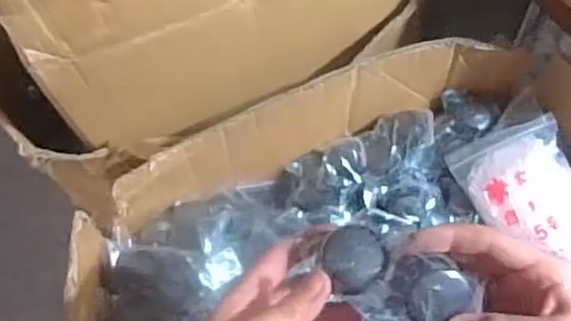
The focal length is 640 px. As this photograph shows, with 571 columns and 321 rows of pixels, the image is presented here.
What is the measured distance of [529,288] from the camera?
0.388 metres

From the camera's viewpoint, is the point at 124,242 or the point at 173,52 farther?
the point at 173,52

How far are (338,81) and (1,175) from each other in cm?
98.6

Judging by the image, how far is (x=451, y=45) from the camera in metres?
0.732

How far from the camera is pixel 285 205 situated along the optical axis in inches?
32.85

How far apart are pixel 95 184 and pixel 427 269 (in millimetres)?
524

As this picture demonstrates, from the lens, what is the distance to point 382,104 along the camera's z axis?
32.39 inches

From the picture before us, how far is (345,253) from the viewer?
42.0 centimetres

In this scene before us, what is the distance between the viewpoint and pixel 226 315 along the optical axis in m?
0.401

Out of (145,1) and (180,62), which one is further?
(180,62)

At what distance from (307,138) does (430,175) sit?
163 mm

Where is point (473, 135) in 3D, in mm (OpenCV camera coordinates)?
(235, -31, 784)

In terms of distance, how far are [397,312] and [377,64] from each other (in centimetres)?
38.5

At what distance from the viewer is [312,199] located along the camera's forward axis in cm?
80.0

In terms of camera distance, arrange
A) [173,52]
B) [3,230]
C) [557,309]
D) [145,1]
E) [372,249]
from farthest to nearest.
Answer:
[3,230] > [173,52] > [145,1] > [372,249] > [557,309]

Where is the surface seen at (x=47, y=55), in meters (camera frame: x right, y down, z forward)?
(-0.218, -0.097, 0.601)

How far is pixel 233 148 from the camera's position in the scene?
735mm

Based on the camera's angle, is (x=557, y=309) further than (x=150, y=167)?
No

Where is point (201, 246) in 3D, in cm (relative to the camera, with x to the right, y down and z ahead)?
(-9.4, 9.7, 73.6)

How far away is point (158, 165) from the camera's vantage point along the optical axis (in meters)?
0.675

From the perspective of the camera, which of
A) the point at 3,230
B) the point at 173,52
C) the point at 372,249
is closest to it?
the point at 372,249

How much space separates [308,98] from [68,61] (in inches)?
9.81

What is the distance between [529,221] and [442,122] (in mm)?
171
